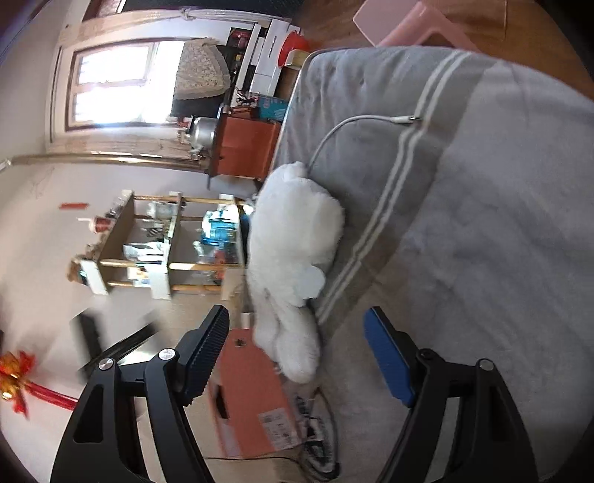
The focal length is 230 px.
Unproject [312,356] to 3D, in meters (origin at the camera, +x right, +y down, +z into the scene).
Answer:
(0.025, 0.135, 0.255)

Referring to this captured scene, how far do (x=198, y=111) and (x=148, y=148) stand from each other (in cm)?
61.0

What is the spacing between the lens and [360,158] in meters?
0.22

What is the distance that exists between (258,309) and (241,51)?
221.3 cm

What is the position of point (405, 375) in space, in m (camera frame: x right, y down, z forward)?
(0.041, 0.047, 0.065)

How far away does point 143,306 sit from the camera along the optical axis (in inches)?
29.94

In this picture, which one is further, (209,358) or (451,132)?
(451,132)

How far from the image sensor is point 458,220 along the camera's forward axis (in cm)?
12.0

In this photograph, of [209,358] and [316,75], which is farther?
[316,75]

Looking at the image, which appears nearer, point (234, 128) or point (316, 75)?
point (316, 75)

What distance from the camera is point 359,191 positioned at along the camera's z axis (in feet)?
0.73

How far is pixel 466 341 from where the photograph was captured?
108mm

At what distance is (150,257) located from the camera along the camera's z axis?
731mm

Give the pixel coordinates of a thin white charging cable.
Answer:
[353,118]

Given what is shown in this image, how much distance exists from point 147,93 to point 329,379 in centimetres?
266.2

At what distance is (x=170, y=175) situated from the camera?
1.41 m

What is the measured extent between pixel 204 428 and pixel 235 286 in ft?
1.81

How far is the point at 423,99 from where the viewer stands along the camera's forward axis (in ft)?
0.42
